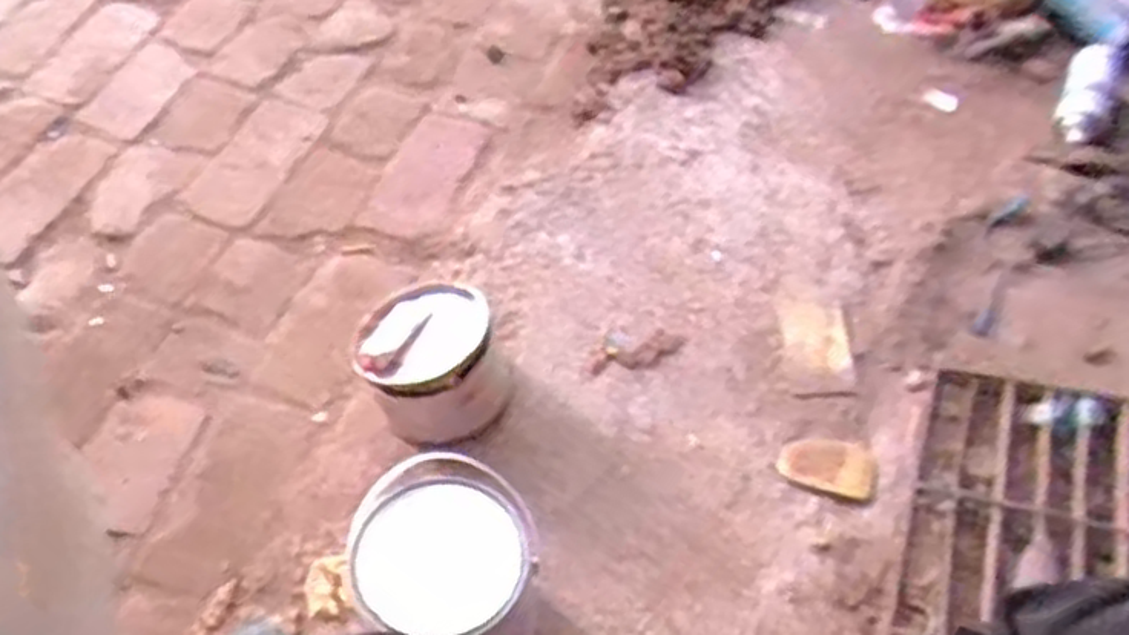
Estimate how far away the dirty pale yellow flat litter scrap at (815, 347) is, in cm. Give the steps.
Edges: (779, 301), (853, 383)
Real size ≈ 13.0 cm
Size in the image = √((853 − 779)² + (383 − 301)²) = 110 px
Focal length ≈ 1000 px
Depth = focal length × real size / size in the image = 1000 × 13.0 / 110 = 118.2 cm
